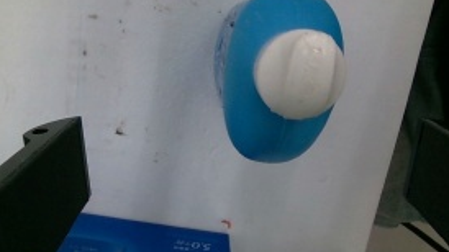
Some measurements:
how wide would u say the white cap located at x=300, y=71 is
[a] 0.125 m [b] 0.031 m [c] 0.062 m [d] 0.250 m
[b]
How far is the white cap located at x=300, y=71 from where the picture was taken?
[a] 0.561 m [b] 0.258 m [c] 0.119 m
[c]
